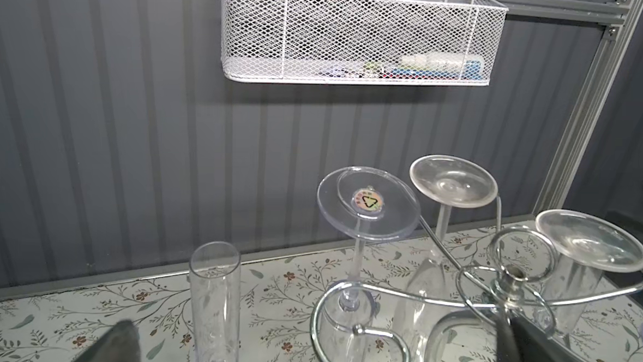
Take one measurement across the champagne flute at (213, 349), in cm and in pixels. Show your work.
Physical size ≈ 4.4 cm
Edges: (194, 350), (238, 348)
Size in the image = sqrt((238 - 194)^2 + (350 - 348)^2) = 44 px
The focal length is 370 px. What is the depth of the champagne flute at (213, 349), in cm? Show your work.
Distance from the camera = focal length * physical size / size in the image = 370 * 4.4 / 44 = 37.0 cm
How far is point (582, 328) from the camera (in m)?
0.612
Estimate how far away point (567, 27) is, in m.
0.721
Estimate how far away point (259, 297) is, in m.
0.603
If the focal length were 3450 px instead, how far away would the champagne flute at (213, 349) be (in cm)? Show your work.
Distance from the camera = focal length * physical size / size in the image = 3450 * 4.4 / 44 = 345.0 cm
